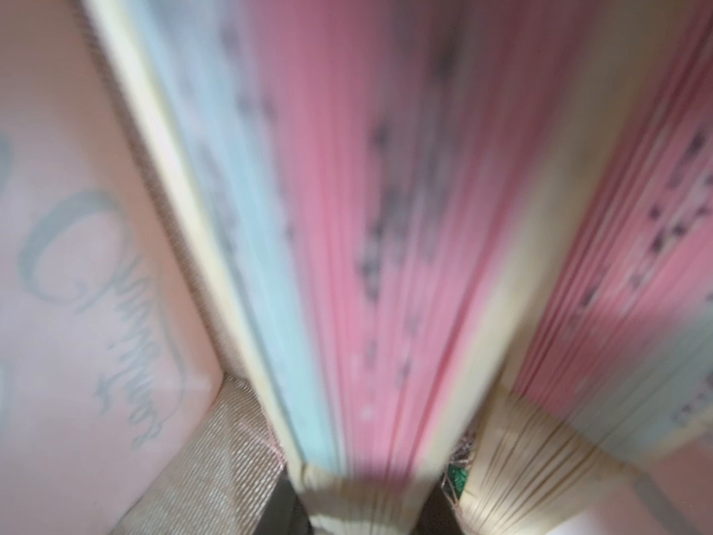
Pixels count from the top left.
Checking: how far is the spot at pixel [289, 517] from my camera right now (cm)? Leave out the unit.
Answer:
6.7
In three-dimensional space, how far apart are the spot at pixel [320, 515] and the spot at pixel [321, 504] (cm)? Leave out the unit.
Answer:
0.3
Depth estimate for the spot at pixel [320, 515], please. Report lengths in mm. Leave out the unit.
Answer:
72
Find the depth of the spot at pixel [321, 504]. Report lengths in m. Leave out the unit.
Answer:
0.071
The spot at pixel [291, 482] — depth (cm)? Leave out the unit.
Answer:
7.7
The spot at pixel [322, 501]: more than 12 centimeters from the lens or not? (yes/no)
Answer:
no
